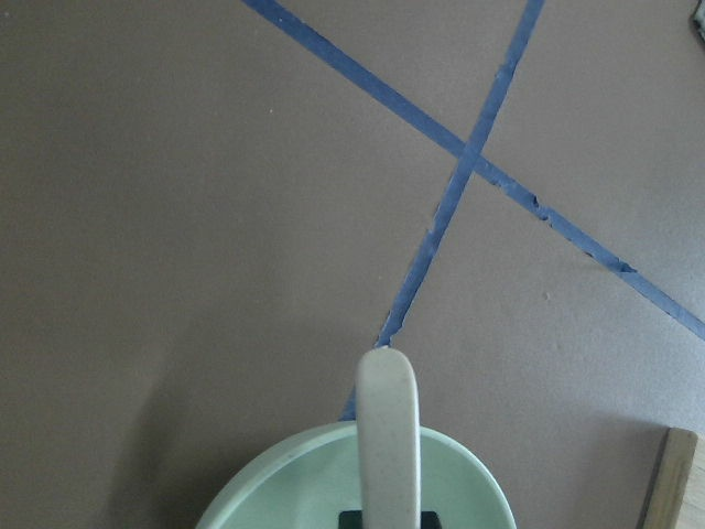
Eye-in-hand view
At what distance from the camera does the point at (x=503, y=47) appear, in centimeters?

Around 28.0 centimetres.

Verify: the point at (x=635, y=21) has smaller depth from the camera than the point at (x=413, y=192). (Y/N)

N.

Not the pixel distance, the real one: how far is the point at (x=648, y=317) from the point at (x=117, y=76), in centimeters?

Around 32.1 centimetres.

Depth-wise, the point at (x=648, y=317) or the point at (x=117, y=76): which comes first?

The point at (x=117, y=76).

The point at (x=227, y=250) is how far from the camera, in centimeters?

Around 21.7 centimetres.

